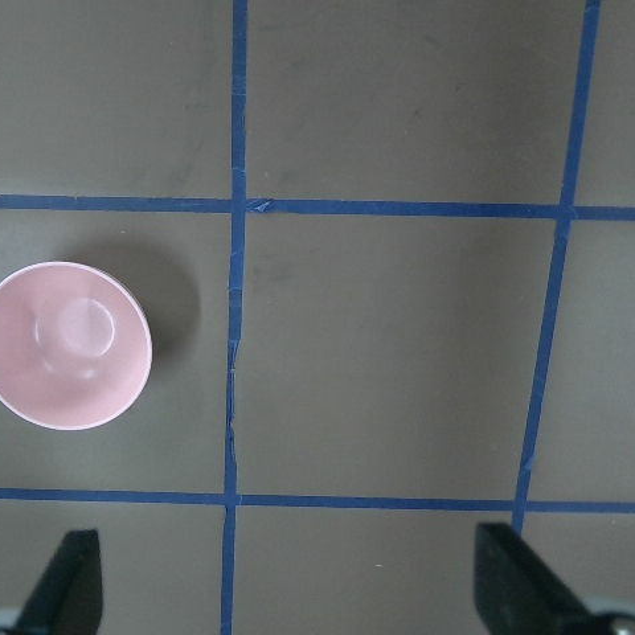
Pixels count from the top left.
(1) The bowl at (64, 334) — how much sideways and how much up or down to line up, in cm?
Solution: left 14.6 cm, up 1.5 cm
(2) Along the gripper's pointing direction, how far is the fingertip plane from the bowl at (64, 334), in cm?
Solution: 30.4 cm
